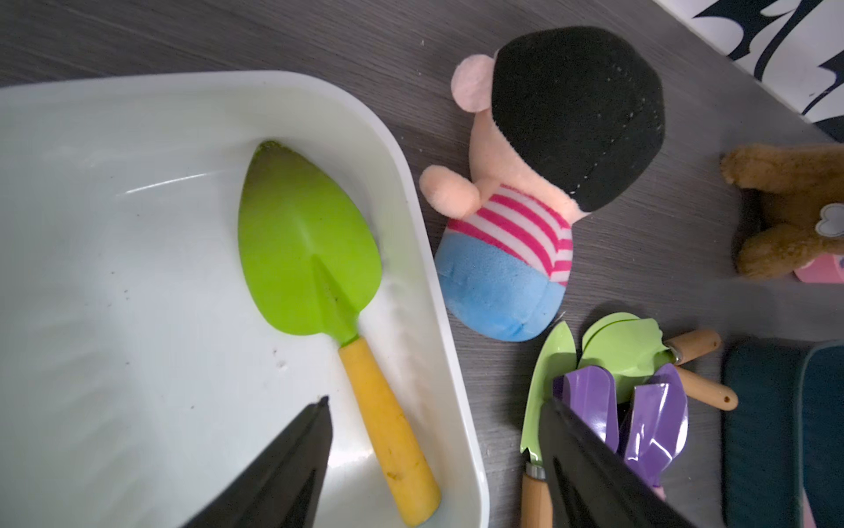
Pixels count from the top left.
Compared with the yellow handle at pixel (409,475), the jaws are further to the right in the image.
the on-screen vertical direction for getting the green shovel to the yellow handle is down
